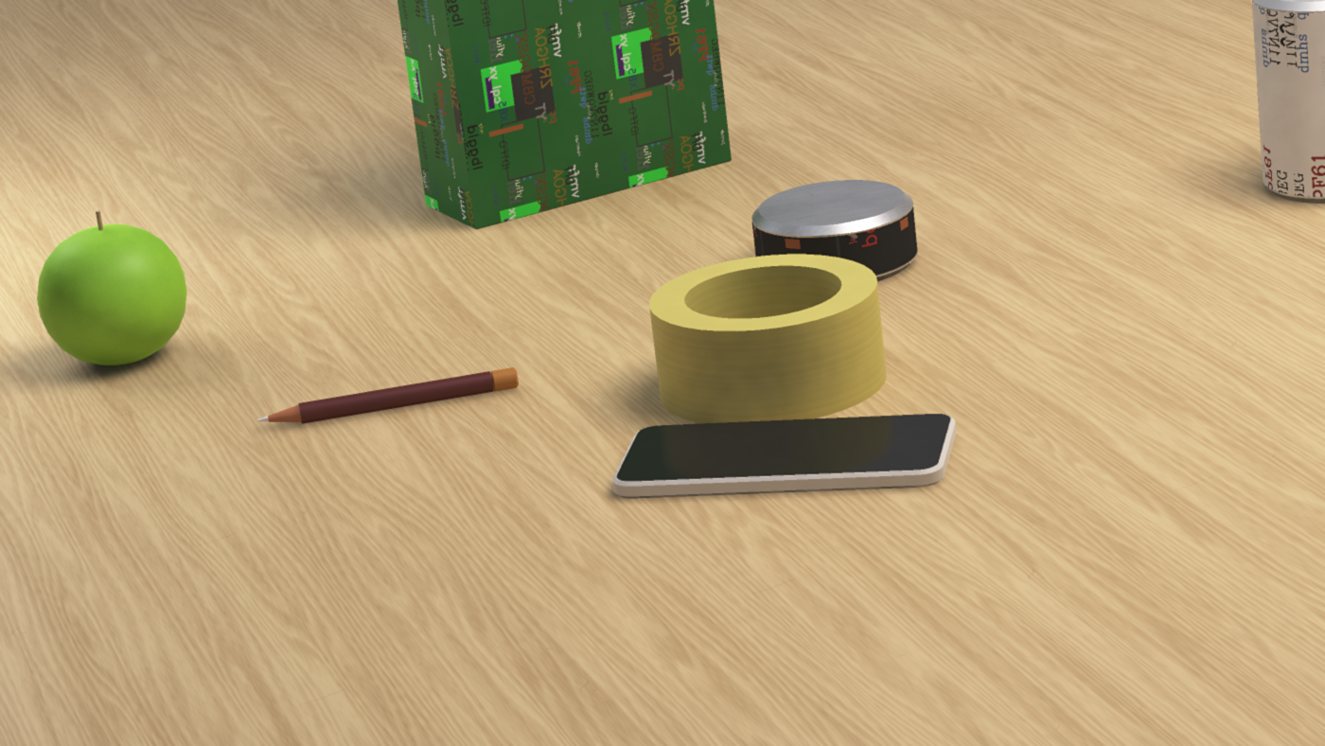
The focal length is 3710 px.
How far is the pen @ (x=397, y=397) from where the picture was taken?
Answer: 1.82m
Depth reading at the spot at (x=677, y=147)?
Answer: 2.14m
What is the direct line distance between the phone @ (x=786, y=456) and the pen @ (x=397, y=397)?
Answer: 0.23m
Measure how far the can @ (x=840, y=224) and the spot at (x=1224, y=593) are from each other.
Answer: 0.46m
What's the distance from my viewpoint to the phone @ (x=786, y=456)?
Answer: 1.68m
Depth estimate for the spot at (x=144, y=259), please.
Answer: 1.90m
